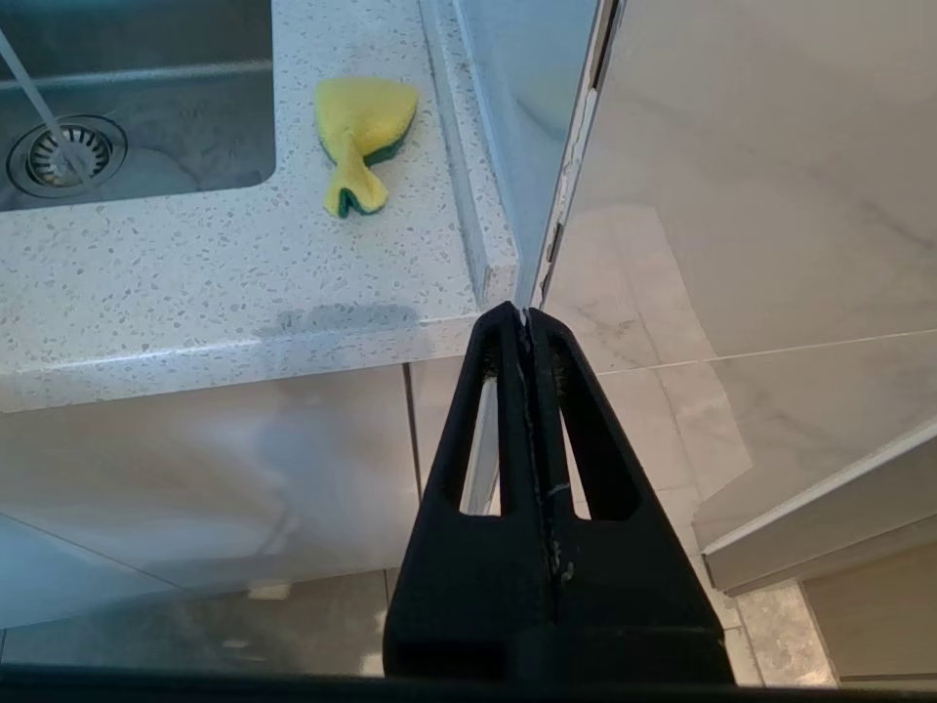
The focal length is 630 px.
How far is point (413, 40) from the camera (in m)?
0.408
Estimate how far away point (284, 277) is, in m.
0.325
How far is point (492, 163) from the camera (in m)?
0.317
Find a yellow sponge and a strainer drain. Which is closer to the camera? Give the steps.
Yellow sponge: at (366, 105), depth ≈ 35.6 cm
Strainer drain: at (93, 149), depth ≈ 63.3 cm
Depths: 35.6 < 63.3
Closer: yellow sponge
